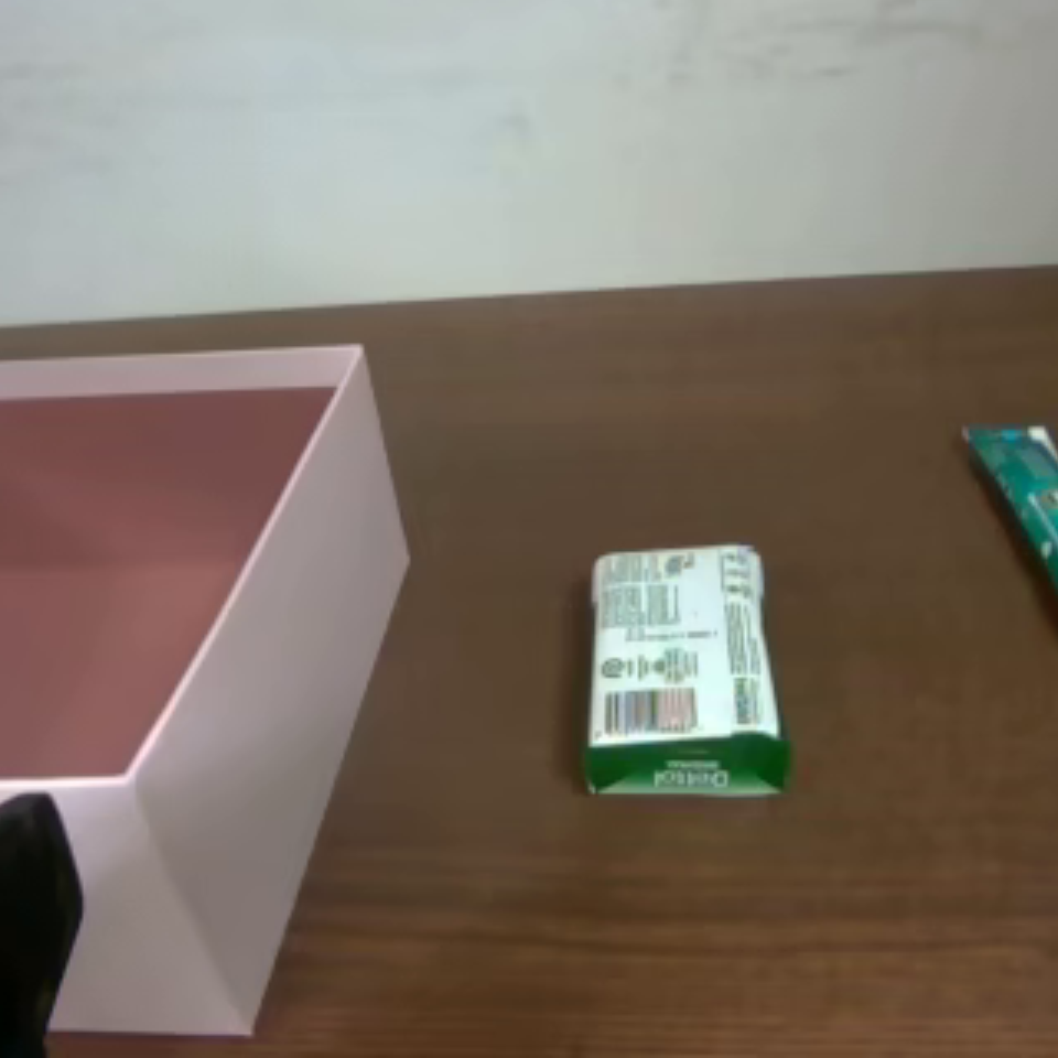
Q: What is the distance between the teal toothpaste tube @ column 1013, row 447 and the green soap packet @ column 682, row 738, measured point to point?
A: 207 millimeters
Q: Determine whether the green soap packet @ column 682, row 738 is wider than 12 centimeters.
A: no
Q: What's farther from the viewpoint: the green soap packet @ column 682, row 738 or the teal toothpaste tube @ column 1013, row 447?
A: the teal toothpaste tube
